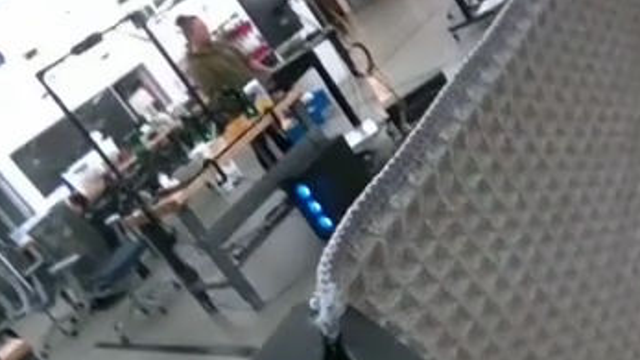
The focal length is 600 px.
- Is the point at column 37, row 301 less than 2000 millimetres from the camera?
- nope
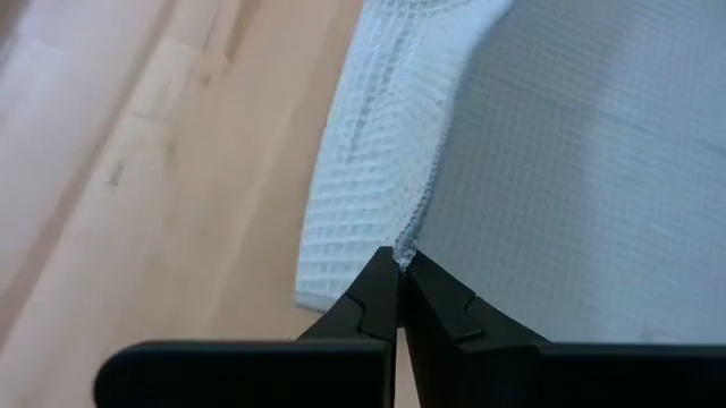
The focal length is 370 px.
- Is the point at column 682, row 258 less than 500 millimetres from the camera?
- yep
